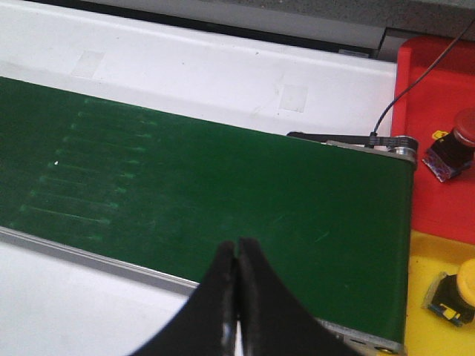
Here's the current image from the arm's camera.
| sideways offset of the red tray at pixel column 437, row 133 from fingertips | Right by 7.8 in. |
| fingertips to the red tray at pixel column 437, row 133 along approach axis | 10.4 in. |
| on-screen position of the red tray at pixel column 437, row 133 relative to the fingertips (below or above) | Above. |
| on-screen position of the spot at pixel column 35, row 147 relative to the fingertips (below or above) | Above. |
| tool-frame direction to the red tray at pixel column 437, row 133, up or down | Down. |
